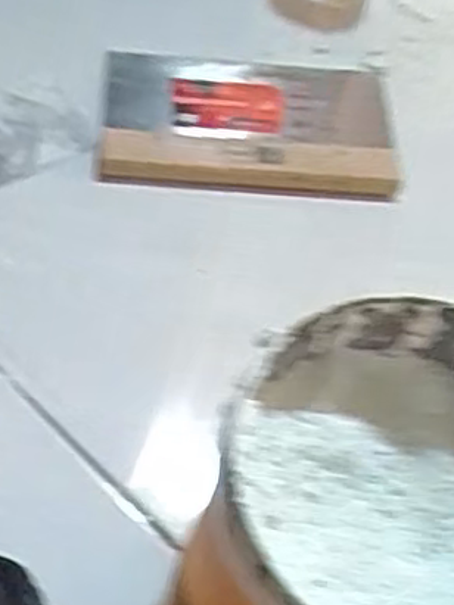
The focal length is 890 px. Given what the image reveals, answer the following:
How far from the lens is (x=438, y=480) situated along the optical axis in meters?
0.406

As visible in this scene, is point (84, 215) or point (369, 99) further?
point (369, 99)

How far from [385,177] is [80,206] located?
8.05 inches

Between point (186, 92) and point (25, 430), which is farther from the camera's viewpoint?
point (186, 92)

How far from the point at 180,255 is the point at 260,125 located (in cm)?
12.4

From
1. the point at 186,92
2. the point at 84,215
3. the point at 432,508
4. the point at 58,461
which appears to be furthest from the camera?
the point at 186,92

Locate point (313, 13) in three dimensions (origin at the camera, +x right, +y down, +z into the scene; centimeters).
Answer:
(6.4, -21.6, 70.1)

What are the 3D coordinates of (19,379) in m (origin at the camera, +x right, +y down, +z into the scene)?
(-0.120, 0.044, 0.507)

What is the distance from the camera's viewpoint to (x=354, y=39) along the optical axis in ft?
2.250

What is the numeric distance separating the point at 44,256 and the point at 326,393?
8.73 inches

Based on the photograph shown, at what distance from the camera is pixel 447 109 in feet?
2.179

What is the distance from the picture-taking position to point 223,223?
1.925 feet

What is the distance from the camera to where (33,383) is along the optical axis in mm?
507

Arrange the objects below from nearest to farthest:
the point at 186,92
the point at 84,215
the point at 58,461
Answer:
the point at 58,461 < the point at 84,215 < the point at 186,92

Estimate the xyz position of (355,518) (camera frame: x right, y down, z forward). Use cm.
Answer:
(5.8, 9.7, 40.1)

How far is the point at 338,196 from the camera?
0.616 m

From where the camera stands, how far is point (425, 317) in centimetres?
38.6

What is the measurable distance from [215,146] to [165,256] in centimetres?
9.7

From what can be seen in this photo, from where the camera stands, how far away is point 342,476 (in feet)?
1.318

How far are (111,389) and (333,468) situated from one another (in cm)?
16.3

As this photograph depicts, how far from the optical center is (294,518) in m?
0.381

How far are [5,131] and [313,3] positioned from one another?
260 millimetres

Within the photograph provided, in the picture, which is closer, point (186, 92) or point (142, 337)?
point (142, 337)
